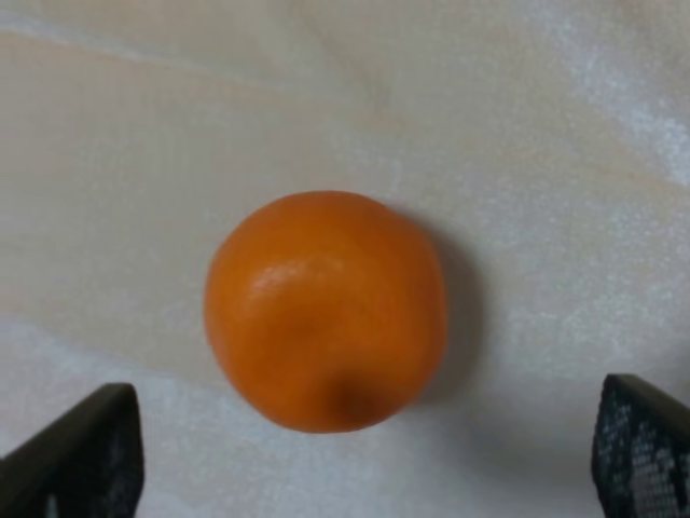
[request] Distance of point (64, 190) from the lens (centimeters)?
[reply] 23.5
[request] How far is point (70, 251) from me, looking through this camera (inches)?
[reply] 9.4
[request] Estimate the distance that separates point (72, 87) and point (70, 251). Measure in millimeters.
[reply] 58
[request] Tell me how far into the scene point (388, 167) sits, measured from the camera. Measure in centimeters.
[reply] 23.0
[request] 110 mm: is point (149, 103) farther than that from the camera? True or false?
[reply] True
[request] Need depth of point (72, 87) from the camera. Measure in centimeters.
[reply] 22.8
